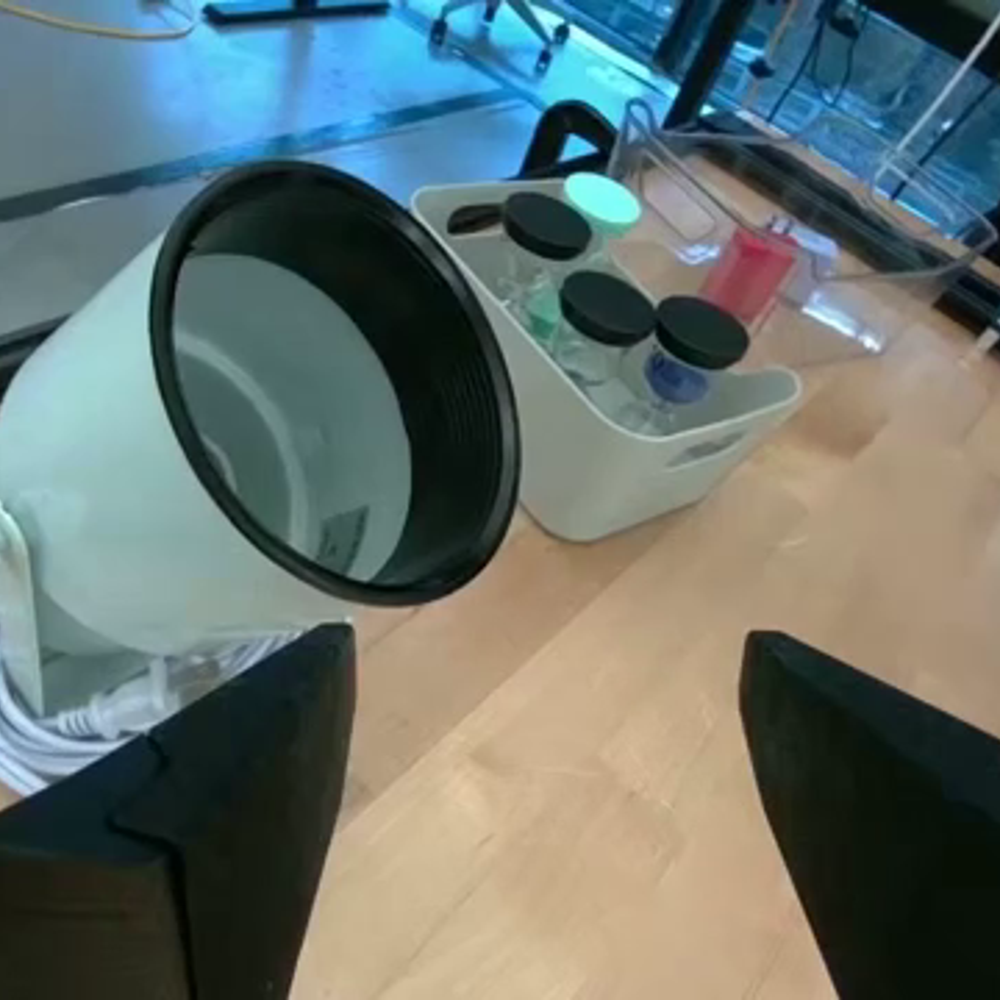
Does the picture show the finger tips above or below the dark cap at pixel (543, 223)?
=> below
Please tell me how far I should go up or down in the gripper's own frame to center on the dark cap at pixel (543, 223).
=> up 3.7 cm
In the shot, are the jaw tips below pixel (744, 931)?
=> nope
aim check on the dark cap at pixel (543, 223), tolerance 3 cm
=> nope
